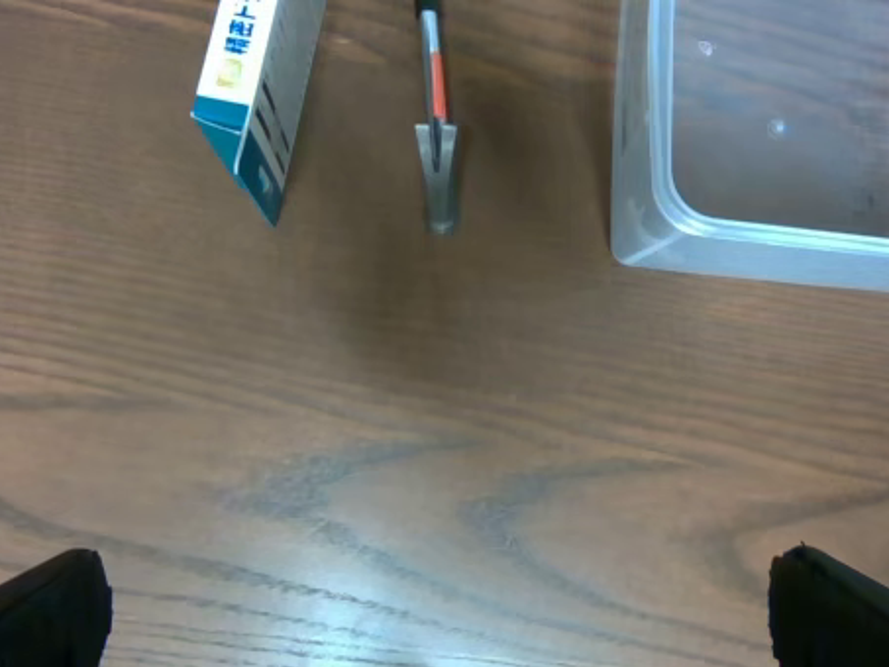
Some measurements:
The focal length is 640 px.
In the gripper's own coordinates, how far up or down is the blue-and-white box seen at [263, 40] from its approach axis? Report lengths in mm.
73 up

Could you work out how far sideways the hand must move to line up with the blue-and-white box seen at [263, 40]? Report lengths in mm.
73 left

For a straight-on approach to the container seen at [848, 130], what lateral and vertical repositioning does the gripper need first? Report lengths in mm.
204 right, 32 up

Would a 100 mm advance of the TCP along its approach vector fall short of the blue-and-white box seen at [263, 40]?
Yes

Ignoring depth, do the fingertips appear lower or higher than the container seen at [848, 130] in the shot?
Lower

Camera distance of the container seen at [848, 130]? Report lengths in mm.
330

